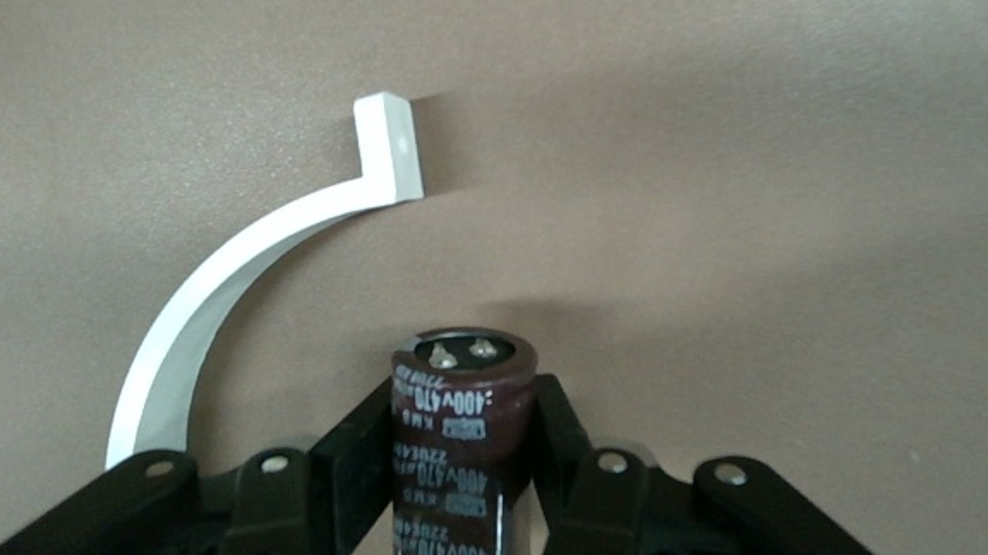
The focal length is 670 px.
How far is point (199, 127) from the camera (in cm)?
17.6
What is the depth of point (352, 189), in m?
0.148
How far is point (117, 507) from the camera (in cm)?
9.3
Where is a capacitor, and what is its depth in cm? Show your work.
Position in the image: (462, 379)
Edge pixels: (393, 455), (518, 455)
Size in the image = 518 - 393 = 125 px
Actual size ≈ 2.2 cm
Depth = focal length * actual size / size in the image = 670 * 2.2 / 125 = 11.8 cm
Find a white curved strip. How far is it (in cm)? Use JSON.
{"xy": [156, 394], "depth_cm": 15.9}
